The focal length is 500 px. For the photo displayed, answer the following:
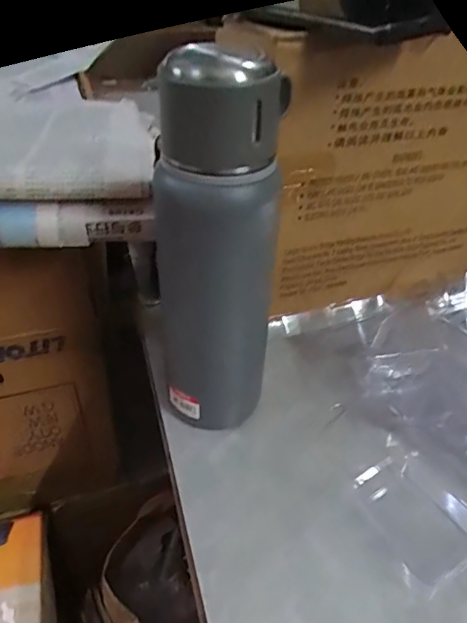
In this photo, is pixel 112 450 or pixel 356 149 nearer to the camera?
pixel 356 149

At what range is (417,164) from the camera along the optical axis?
457 millimetres

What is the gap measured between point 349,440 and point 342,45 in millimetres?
307

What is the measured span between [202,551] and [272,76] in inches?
11.92

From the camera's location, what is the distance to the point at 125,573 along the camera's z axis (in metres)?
0.68

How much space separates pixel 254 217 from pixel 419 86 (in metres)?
0.21

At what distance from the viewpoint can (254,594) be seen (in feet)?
1.05

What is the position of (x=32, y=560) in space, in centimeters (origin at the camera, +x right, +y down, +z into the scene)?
(-24.4, 30.2, 60.3)

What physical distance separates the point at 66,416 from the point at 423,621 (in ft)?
1.51

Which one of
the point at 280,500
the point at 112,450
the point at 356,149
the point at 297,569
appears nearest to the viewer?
the point at 297,569

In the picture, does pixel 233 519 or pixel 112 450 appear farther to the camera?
pixel 112 450

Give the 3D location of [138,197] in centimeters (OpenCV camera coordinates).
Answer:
(-7.3, -8.7, 37.9)

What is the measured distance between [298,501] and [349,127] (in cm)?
30.1

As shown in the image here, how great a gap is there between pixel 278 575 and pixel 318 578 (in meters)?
0.03

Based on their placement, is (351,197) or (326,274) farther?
(326,274)

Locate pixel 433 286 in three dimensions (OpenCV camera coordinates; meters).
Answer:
(0.212, -0.026, 0.526)

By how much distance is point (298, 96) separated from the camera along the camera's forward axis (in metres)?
0.38

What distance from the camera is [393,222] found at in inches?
19.26

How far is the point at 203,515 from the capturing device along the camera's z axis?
1.189 feet

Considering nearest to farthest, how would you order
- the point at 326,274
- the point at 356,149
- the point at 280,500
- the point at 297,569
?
the point at 297,569, the point at 280,500, the point at 356,149, the point at 326,274

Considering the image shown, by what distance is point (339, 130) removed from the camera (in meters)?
0.41

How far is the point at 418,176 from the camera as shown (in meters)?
0.47

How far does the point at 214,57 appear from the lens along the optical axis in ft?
0.87
